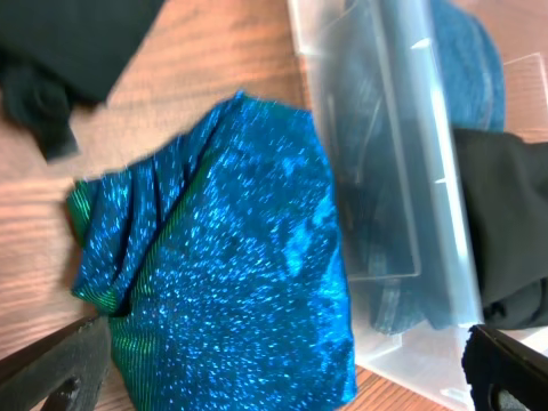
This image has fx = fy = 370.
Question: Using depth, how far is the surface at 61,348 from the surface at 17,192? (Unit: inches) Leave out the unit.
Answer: 6.9

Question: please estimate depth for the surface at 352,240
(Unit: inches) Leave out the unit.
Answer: 11.5

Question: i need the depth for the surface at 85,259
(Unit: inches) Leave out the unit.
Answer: 7.2

